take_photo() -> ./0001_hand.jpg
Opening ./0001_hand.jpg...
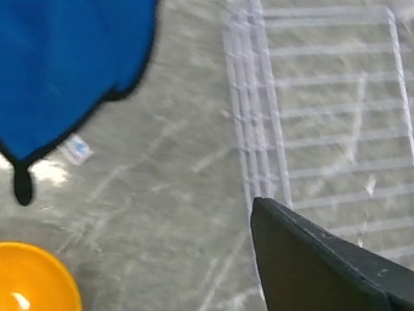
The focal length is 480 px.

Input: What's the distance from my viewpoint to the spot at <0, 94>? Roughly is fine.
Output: 16 inches.
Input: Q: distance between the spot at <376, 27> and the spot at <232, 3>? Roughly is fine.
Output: 7 inches.
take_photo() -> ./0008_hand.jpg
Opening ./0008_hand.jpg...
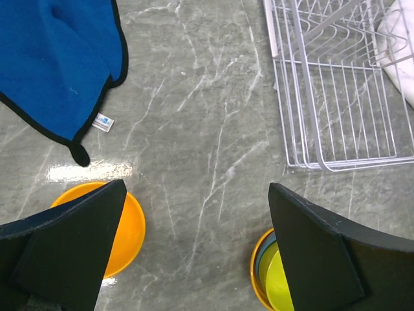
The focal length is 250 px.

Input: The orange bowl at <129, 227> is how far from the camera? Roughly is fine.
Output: 13 inches.
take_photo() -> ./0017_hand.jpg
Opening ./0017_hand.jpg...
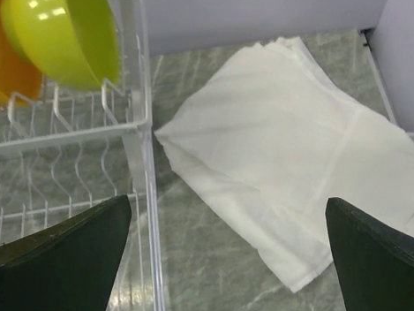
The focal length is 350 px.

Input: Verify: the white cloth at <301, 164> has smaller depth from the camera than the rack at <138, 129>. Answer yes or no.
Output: No.
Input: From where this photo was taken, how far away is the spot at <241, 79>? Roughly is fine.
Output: 20 inches.
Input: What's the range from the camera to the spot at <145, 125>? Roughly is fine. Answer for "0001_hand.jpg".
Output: 18 inches.
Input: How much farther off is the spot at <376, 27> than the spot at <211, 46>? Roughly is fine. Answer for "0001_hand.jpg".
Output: 3 inches.
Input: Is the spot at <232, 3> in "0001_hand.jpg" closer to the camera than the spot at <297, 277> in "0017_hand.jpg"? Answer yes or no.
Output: No.
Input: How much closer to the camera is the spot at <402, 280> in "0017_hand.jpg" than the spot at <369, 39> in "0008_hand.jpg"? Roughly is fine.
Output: 20 inches.
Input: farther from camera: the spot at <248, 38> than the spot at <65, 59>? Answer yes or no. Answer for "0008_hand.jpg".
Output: Yes.
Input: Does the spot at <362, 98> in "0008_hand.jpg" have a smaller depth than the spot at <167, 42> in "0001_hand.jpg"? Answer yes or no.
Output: No.
